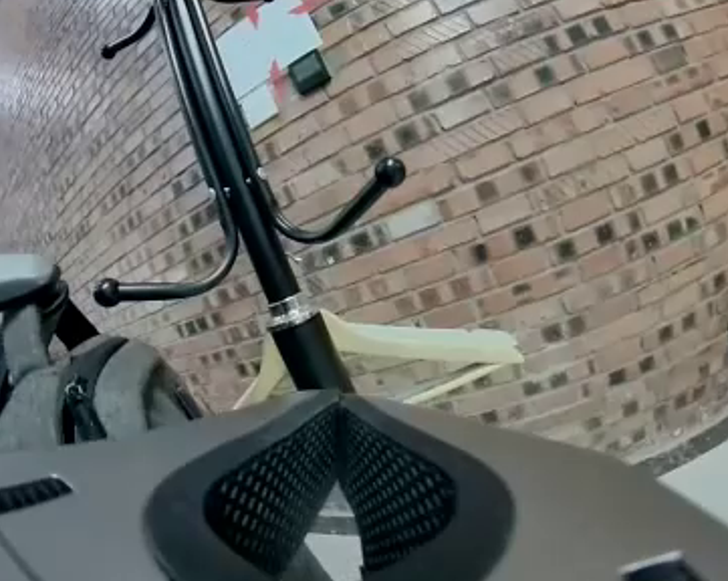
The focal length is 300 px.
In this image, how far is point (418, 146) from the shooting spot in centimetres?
61.6

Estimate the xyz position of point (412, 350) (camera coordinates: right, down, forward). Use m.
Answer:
(0.053, 0.066, 0.334)

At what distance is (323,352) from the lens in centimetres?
27.1

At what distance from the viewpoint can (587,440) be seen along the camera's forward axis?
0.724m

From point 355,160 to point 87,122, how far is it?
1183 millimetres

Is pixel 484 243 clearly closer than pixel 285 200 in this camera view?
Yes

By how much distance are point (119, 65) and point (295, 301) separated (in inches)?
49.39

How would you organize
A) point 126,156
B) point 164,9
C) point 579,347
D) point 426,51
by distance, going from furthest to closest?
point 126,156
point 579,347
point 426,51
point 164,9

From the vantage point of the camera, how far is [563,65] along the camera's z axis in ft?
1.590

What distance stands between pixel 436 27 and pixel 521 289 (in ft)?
2.045

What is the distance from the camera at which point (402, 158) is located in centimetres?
63.3

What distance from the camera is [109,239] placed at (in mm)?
955

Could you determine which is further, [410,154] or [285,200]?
[285,200]

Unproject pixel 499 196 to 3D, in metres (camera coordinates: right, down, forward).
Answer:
(0.295, -0.196, 0.610)

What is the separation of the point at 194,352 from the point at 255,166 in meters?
0.935

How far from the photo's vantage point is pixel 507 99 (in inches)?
21.32

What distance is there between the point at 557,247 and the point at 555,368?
300 mm

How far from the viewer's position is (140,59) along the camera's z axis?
0.707 m

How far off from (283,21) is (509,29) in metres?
0.554

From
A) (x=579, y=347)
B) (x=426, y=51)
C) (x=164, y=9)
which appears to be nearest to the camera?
(x=164, y=9)

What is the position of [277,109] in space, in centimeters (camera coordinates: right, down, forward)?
(-21.6, -44.9, 66.0)

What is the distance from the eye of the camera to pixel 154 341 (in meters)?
1.020

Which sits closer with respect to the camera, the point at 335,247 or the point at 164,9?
the point at 164,9
